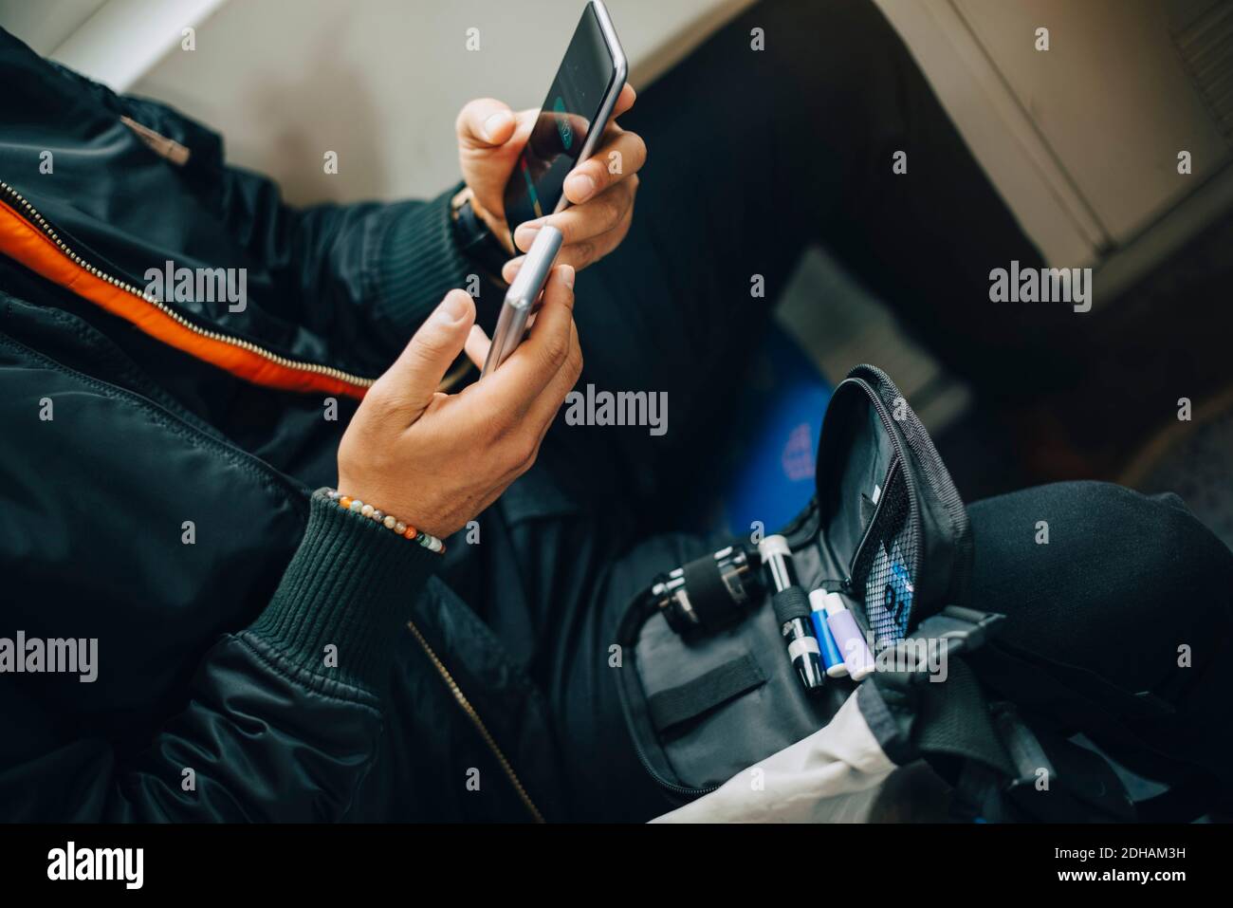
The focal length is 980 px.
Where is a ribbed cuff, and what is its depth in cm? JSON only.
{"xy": [345, 597], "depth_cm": 51.3}
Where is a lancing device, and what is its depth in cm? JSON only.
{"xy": [792, 612], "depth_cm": 56.5}
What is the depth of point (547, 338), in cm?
51.1
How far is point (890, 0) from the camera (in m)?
0.734
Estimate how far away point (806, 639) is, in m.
0.553
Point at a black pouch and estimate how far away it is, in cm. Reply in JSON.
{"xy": [833, 546], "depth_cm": 60.3}
